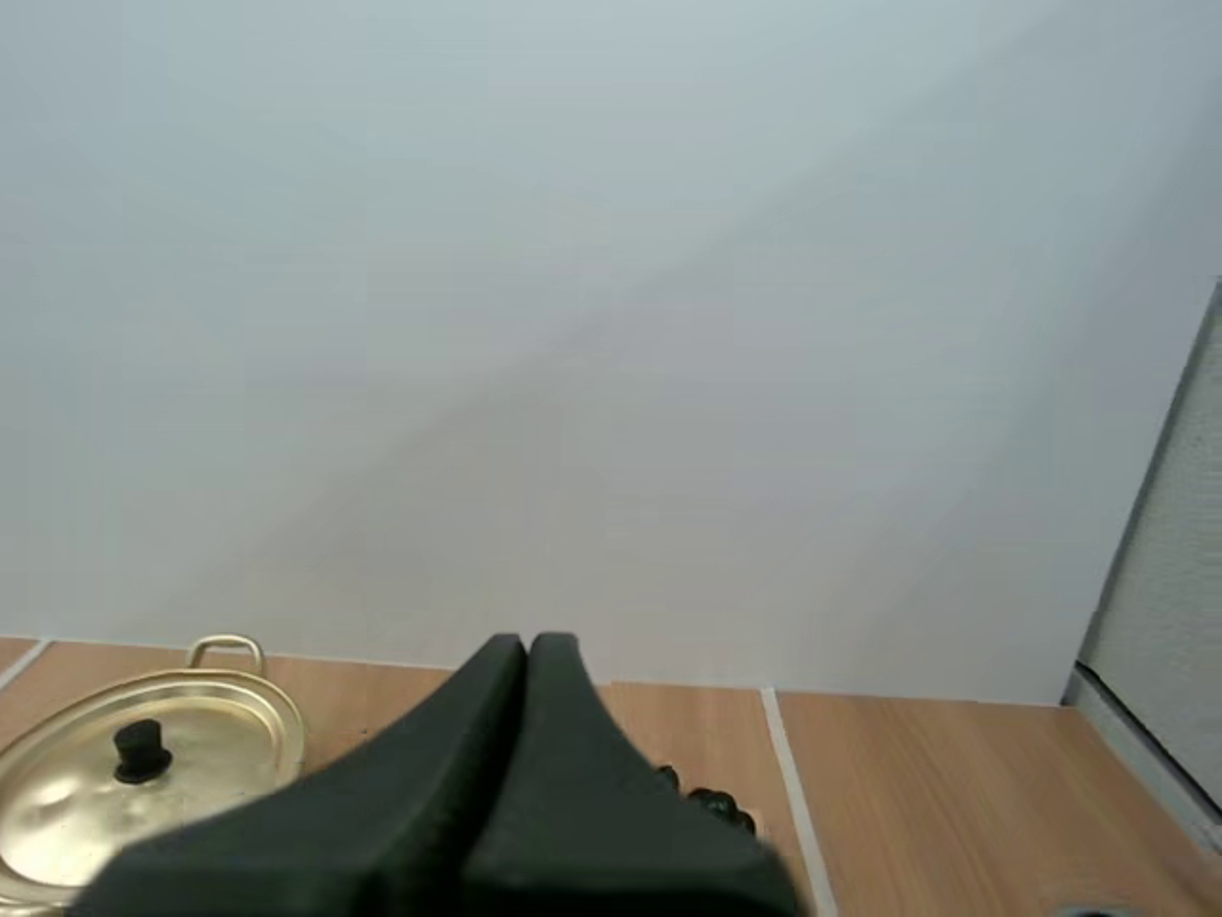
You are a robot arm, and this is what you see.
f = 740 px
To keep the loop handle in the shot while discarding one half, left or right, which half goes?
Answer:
Right.
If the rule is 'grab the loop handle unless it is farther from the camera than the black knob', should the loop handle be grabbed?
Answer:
No.
